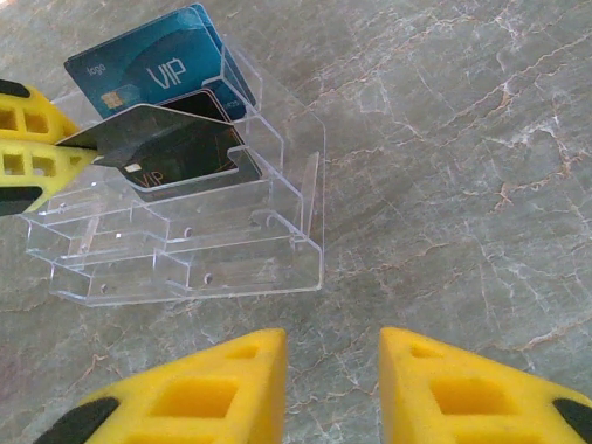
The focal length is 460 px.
Work out how far left or right the black card @ column 187, row 165 is from the claw. Reply in plain English.
Roughly 7.6 centimeters left for the black card @ column 187, row 165.
distance left right from fingers to the held card @ column 129, row 136? Reply in plain English.
It comes to 9.5 centimeters left.
How far in front of the end effector tip, along its axis, is the black card @ column 187, row 165? Reply in plain English.
Approximately 14.9 centimeters.
